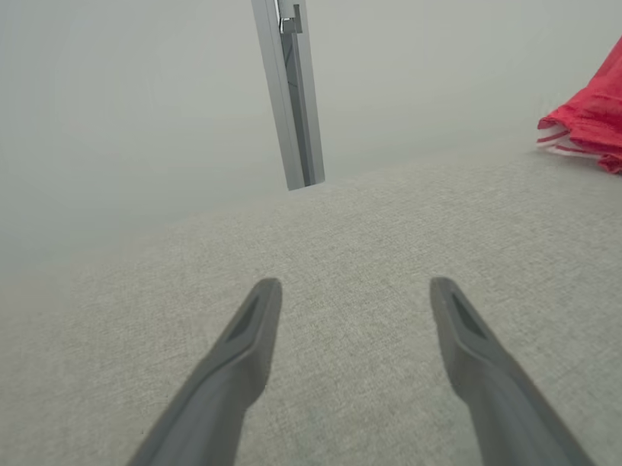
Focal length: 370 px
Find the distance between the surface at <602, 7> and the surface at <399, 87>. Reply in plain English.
Measured point to point, the surface at <602, 7> and the surface at <399, 87> are 471 mm apart.

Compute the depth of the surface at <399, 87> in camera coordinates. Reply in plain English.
The distance between the lens and the surface at <399, 87> is 614 mm.

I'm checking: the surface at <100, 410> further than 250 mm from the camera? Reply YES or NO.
NO.

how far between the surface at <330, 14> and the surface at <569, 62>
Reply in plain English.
Measured point to point, the surface at <330, 14> and the surface at <569, 62> are 515 mm apart.

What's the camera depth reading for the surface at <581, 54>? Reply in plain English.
The z-distance from the camera to the surface at <581, 54> is 699 mm.

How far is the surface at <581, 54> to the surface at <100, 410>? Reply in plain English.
The estimated distance from the surface at <100, 410> to the surface at <581, 54> is 939 mm.

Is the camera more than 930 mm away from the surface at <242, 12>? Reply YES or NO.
NO.

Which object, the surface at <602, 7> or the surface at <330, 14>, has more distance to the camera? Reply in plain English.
In this photo, of the surface at <602, 7> and the surface at <330, 14>, the more distant one is the surface at <602, 7>.

